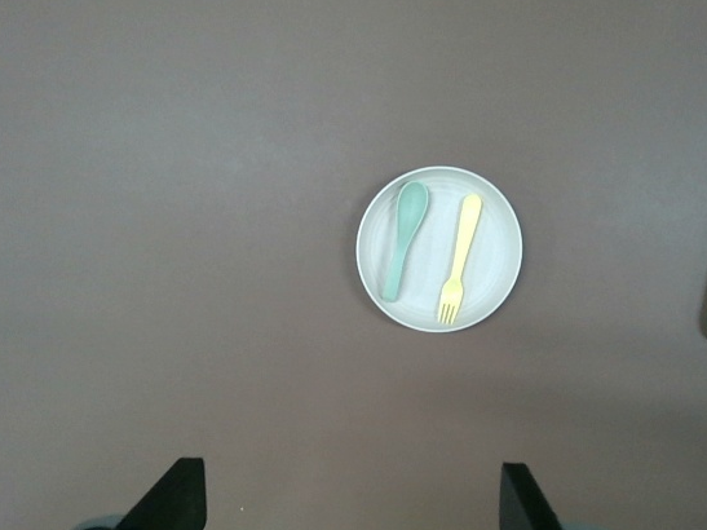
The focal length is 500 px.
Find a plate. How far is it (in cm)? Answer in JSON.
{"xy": [440, 248], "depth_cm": 62.7}
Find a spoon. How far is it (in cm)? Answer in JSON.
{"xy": [403, 239], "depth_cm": 61.4}
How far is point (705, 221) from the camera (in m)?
0.618
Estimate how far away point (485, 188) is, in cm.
61.0
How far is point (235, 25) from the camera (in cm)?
59.3
